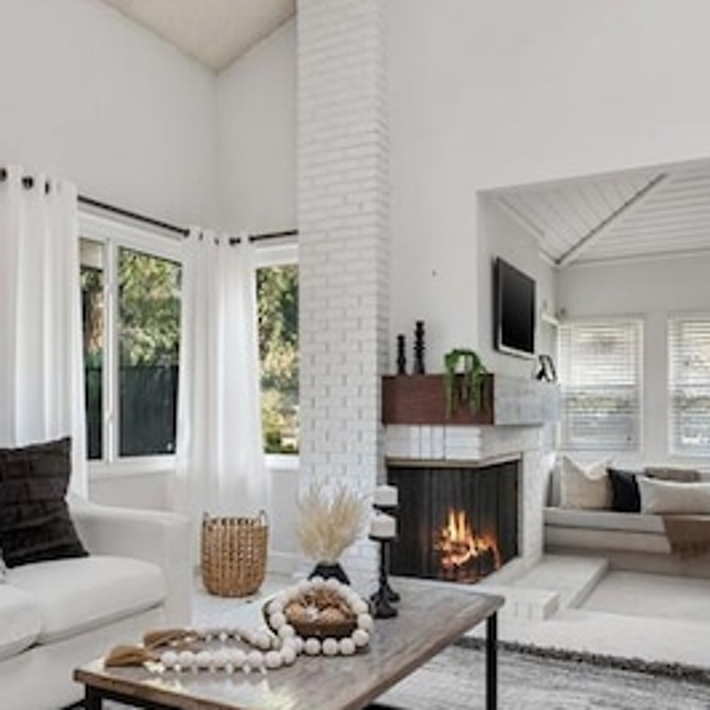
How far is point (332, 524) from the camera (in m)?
2.230
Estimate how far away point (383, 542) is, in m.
2.270
